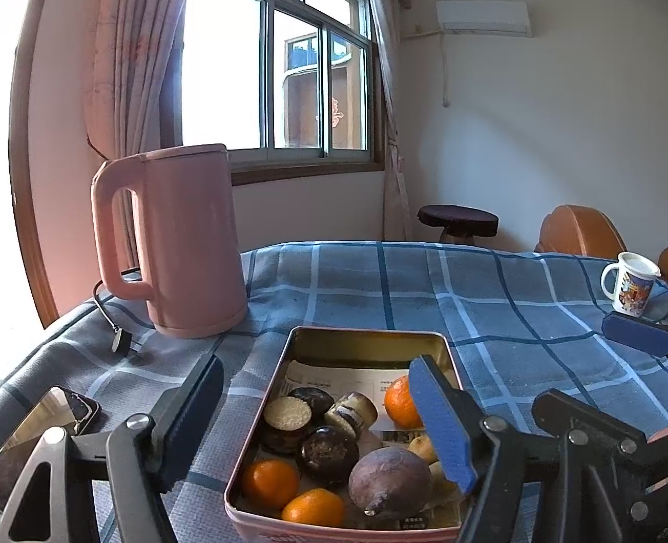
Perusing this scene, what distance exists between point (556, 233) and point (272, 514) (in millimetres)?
1942

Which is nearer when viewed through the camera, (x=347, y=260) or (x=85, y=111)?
(x=347, y=260)

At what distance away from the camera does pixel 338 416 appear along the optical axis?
0.697 feet

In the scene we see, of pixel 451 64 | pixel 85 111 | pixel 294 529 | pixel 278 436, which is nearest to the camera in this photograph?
pixel 294 529

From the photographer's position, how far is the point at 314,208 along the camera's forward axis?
5.912ft

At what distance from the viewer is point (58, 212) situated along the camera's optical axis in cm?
66.6

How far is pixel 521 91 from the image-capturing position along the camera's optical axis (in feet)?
6.25

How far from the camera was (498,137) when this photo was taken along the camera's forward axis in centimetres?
215.9

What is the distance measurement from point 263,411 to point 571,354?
1.229ft

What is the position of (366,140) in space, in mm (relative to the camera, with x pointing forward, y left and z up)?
(2320, -261, 1025)

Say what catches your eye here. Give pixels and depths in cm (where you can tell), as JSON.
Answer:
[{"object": "phone", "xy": [29, 427]}, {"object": "round purple-brown fruit", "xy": [391, 481], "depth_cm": 14.4}, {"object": "pink kettle", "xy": [188, 240], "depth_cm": 32.7}, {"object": "printed mug", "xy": [631, 284]}, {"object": "pink-sided metal tin", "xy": [362, 332], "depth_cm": 30.0}]

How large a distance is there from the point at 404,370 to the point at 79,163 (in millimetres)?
1020

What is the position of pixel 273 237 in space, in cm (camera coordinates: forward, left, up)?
(154.8, 29.9, 17.0)

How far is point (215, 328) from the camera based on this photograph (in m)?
0.36

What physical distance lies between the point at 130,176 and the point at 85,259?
0.78 meters

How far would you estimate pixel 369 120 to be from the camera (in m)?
2.27

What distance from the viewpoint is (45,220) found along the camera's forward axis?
0.63 m

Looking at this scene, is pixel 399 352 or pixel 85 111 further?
pixel 85 111
